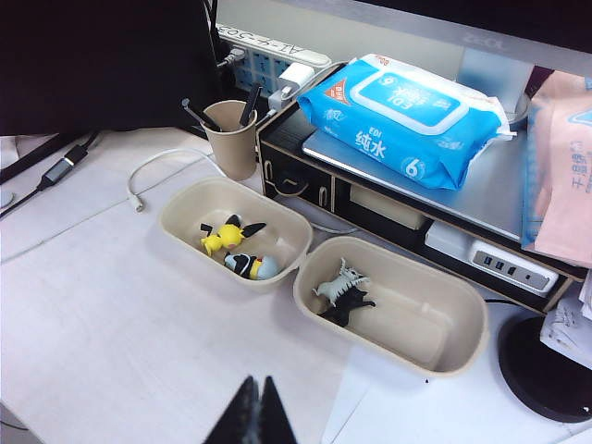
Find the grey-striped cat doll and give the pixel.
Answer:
(339,284)

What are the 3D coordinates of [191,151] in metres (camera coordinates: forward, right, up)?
(0.666, -0.173, 0.110)

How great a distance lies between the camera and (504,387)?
0.41 meters

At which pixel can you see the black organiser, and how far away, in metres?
(305, 180), 0.497 metres

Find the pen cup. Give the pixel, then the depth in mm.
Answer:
[230, 138], 548 mm

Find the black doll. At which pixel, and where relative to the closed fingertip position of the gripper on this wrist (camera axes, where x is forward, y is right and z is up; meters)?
(345, 308), offset (0.359, 0.057, -0.058)

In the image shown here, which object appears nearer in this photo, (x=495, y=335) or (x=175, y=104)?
(x=495, y=335)

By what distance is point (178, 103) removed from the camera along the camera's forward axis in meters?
0.60

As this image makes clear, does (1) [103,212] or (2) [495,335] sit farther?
(1) [103,212]

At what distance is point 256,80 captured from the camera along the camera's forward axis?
0.76m

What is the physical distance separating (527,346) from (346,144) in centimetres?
27.8

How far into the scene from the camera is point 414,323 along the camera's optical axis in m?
0.46

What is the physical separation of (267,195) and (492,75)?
30.2 centimetres

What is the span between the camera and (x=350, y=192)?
1.640 ft

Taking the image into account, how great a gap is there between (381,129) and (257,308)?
0.774ft

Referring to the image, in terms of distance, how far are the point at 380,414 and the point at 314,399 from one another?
0.06m

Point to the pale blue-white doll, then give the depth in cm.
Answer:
[252, 265], 46.7 cm

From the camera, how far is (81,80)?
22.49 inches

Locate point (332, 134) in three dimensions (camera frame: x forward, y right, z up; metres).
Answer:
(0.473, 0.035, 0.097)

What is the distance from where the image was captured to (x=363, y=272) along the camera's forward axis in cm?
49.0

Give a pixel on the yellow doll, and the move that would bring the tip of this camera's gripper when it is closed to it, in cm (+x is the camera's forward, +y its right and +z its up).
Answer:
(220,238), offset (41.5, -8.9, 1.6)

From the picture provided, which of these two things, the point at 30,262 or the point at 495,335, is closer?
the point at 495,335

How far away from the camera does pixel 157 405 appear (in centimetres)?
40.6
